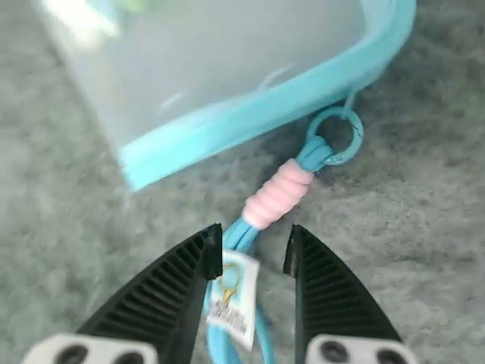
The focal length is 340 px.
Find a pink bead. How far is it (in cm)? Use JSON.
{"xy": [283, 191], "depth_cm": 15.2}
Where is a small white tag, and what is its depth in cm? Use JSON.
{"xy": [233, 292], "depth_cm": 16.5}
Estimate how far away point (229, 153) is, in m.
0.162
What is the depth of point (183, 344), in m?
0.089
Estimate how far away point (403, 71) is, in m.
0.141
